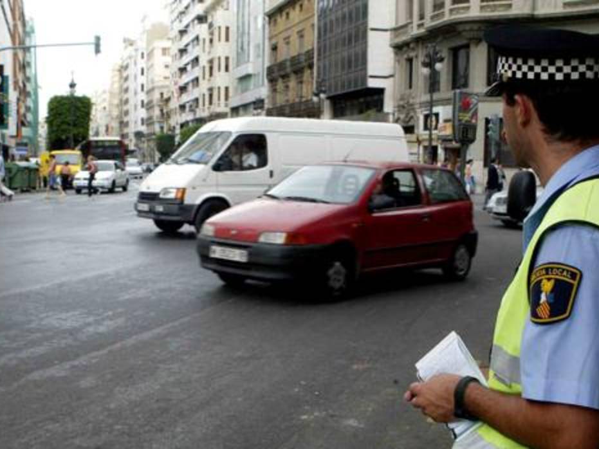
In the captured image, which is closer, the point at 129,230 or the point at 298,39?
the point at 129,230

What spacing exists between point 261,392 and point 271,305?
10.5 feet

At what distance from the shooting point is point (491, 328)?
25.5 feet

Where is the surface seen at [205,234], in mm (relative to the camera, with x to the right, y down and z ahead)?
(-1124, 119, 9259)

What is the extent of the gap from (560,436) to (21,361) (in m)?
5.13

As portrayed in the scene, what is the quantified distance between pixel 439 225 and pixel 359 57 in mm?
45662

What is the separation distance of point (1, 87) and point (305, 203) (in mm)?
42694

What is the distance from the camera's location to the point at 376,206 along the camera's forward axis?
932 centimetres

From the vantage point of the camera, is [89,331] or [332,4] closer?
[89,331]

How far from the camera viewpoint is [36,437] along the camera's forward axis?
4.29 meters

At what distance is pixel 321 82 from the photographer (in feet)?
176

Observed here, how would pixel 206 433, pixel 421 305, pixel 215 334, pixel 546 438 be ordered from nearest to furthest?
pixel 546 438 < pixel 206 433 < pixel 215 334 < pixel 421 305

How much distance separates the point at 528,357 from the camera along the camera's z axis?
5.21 ft

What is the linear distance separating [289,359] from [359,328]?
1.46 meters

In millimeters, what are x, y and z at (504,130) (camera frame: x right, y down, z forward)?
(507, -232, 1953)

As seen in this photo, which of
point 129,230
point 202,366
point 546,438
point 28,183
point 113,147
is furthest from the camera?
point 113,147

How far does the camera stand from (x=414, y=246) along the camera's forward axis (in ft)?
32.5

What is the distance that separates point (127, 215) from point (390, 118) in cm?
3303

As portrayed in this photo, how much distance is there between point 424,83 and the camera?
155ft

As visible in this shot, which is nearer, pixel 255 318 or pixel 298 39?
pixel 255 318

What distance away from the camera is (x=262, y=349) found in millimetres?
6426

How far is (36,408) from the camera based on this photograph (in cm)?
479

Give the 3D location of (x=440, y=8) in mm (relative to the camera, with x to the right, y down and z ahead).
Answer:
(7880, -12098, 44053)
